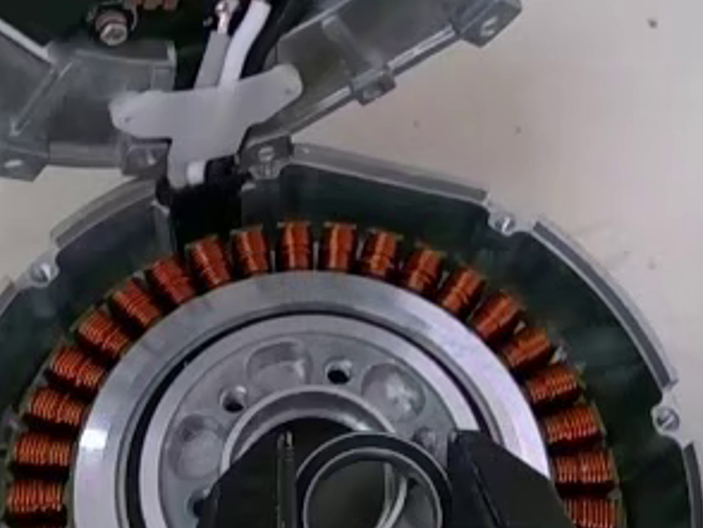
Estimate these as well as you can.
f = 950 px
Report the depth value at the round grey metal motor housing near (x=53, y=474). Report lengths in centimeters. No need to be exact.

~11 cm

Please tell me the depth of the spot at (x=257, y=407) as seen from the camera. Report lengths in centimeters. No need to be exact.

~11 cm

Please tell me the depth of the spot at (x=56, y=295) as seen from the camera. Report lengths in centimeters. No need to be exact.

~12 cm

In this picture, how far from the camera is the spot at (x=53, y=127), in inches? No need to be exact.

~4 in

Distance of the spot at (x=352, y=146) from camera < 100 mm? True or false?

false

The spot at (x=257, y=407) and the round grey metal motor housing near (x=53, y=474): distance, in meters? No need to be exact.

~0.03 m

